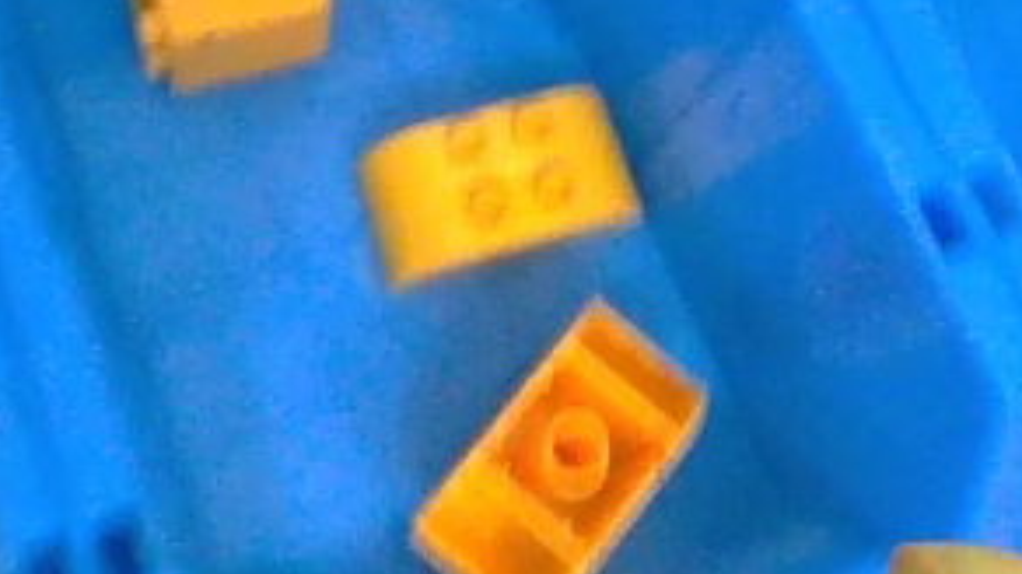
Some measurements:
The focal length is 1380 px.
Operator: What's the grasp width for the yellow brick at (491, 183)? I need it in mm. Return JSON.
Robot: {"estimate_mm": 33}
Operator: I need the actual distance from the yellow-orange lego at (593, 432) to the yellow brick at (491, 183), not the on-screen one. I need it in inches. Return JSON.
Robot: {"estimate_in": 2.5}
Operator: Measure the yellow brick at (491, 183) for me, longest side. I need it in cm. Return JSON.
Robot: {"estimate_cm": 6.0}
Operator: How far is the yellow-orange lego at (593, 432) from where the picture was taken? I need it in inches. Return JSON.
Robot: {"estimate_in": 11.0}
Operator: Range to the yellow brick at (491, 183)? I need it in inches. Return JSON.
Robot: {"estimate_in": 12.5}
